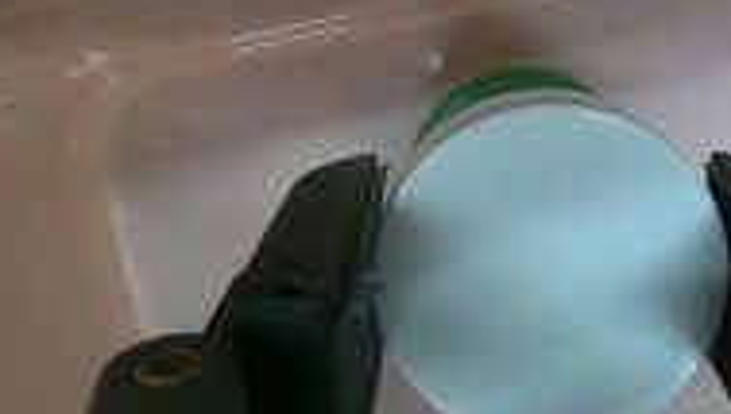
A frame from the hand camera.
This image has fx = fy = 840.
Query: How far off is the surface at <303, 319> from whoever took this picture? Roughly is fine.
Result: 3 in from the camera.
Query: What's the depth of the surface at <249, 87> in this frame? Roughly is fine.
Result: The depth is 6 in.
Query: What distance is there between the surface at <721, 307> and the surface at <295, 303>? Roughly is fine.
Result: Estimated: 2 in.
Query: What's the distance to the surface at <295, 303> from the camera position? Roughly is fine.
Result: Roughly 3 in.
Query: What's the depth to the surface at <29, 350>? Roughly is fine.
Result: I'd say 7 in.
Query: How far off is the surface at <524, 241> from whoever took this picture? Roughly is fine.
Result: Approximately 4 in.
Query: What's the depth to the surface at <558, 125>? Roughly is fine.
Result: 3 in, roughly.
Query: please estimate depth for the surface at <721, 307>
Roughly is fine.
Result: 4 in or so.
